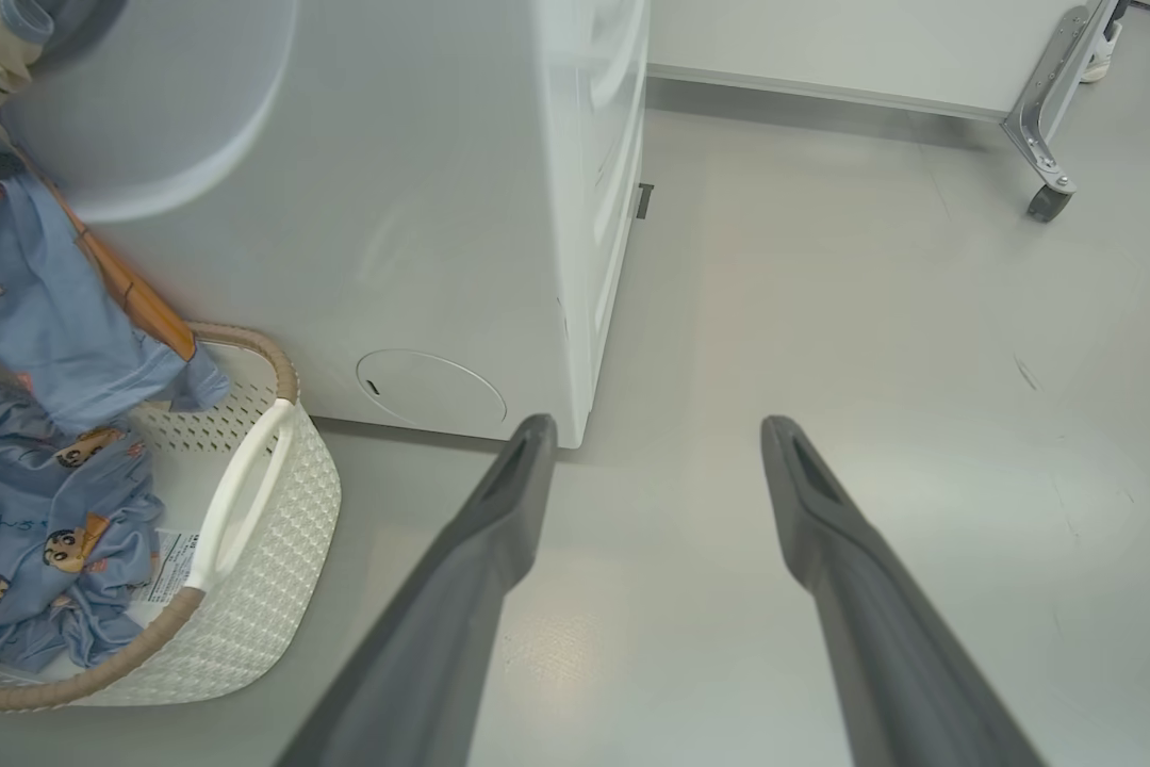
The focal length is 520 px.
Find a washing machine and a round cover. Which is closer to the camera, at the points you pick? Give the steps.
Washing machine: at (437, 214), depth ≈ 25.5 cm
Round cover: at (431, 387), depth ≈ 37.2 cm
Depths: 25.5 < 37.2
Closer: washing machine
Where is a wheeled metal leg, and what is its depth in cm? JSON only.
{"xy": [1049, 127], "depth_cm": 78.9}
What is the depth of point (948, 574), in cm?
41.0
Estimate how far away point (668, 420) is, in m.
0.49
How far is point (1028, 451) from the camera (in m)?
0.49
